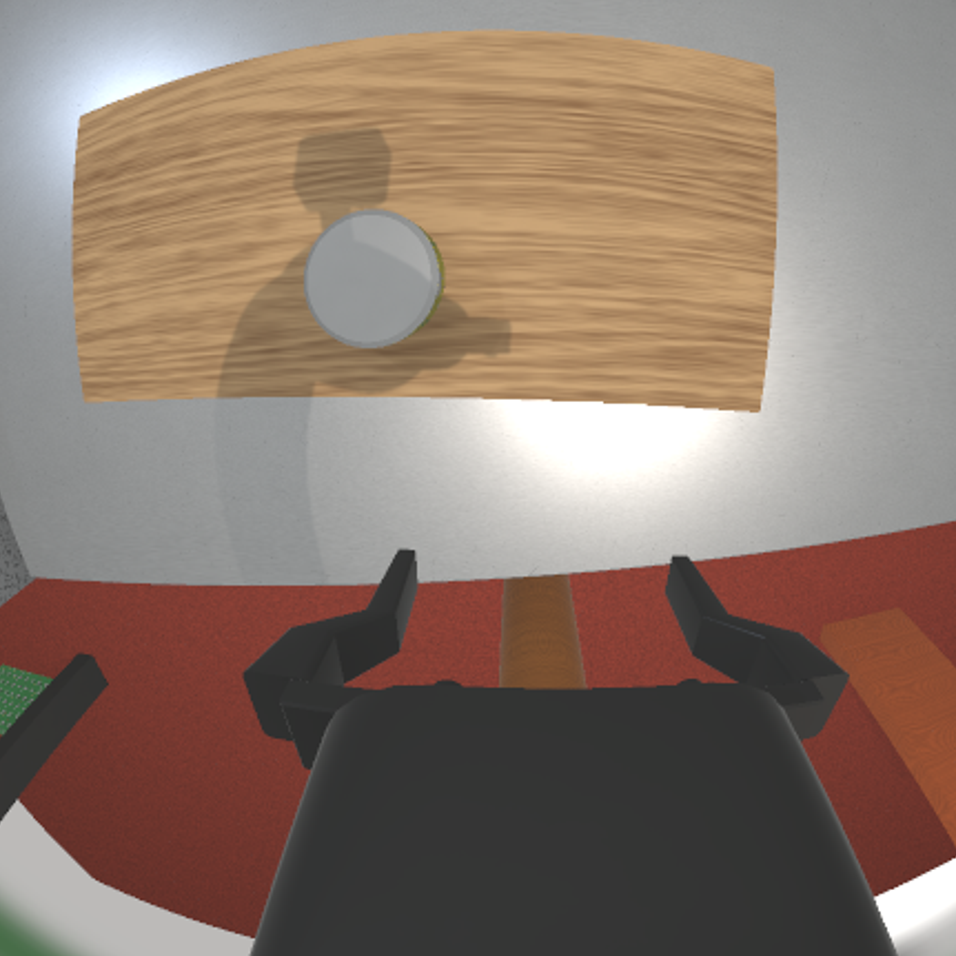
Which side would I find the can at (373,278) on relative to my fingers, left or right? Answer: left
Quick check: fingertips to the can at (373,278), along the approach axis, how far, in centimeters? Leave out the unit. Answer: 19.8
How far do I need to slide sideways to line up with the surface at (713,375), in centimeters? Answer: 13.0 to the right
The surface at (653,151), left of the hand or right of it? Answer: right
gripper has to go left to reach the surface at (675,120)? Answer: no
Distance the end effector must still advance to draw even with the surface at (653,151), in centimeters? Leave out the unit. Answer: 23.3
